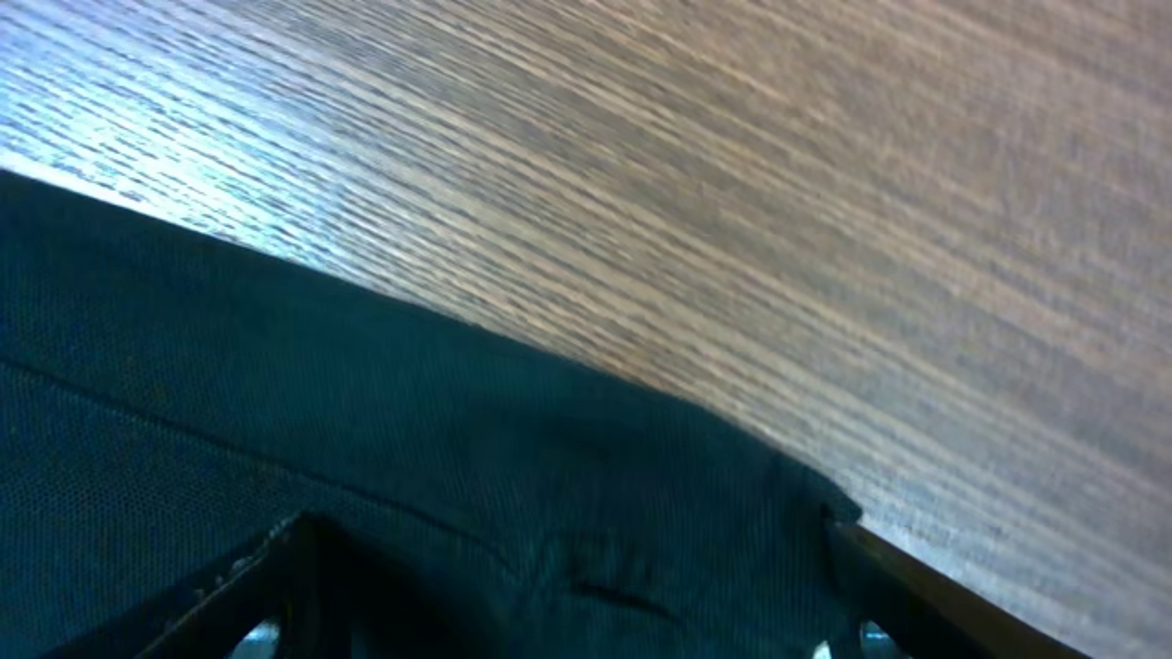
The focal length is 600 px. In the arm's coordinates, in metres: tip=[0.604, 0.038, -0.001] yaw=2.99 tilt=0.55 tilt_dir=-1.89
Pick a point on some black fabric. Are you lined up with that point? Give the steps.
Black fabric: pixel (368, 421)
Where the gripper would land: (576, 537)
Offset right in the image: about -0.035 m
Offset up in the image: about 0.019 m
Image right, in the arm's axes = (cos(yaw), sin(yaw)) = (cos(2.99), sin(2.99)) = (-0.989, 0.151)
Image up, in the arm's axes = (-sin(yaw), cos(yaw)) = (-0.151, -0.989)
Move = offset right * image right + offset up * image up = -0.035 * (-0.989, 0.151) + 0.019 * (-0.151, -0.989) = (0.032, -0.024) m
New position = tip + move = (0.604, 0.038) + (0.032, -0.024) = (0.636, 0.014) m
Length of the move = sqrt(0.032^2 + (-0.024)^2) = 0.040 m
Lined up (within 0.02 m)? 0.040 >= 0.02, so no
